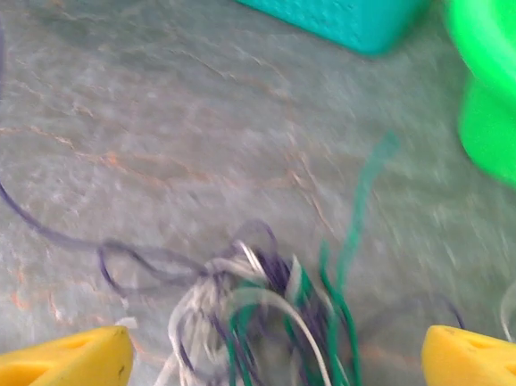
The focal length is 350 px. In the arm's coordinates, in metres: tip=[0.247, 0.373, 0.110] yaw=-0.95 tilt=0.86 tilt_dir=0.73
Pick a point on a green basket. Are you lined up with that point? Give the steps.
Green basket: at (505, 39)
Going straight down, the gripper lands at: (298, 350)
Gap right in the image ~ 0.080 m
Gap up in the image ~ 0.099 m
Image right, in the arm's axes = (cos(yaw), sin(yaw)) = (cos(-0.95), sin(-0.95)) = (0.582, -0.813)
Image up, in the arm's axes = (-sin(yaw), cos(yaw)) = (0.813, 0.582)
Move = gap right * image right + gap up * image up = 0.080 * (0.582, -0.813) + 0.099 * (0.813, 0.582) = (0.127, -0.007) m
Goal = tip + move = (0.247, 0.373) + (0.127, -0.007) = (0.374, 0.366) m
Distance to move = sqrt(0.127**2 + (-0.007)**2) = 0.127 m
Lined up (within 0.02 m)? 0.127 >= 0.02, so no
